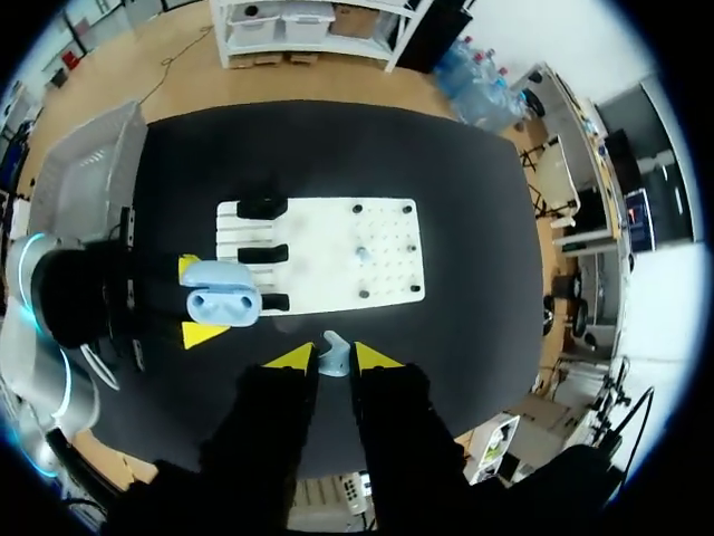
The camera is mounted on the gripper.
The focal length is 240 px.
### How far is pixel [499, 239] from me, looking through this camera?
0.397 m

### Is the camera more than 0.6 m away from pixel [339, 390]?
nope

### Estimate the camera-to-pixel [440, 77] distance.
1.275 m

